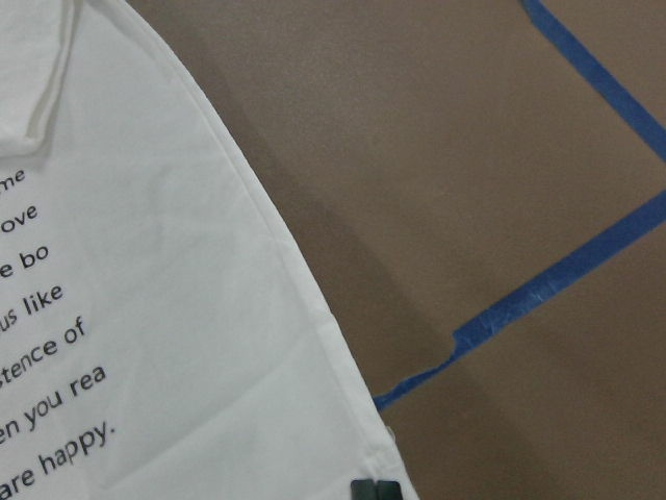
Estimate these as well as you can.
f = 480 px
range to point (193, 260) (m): 0.215
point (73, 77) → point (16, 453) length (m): 0.186
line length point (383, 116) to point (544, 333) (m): 0.120
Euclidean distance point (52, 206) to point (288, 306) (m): 0.134
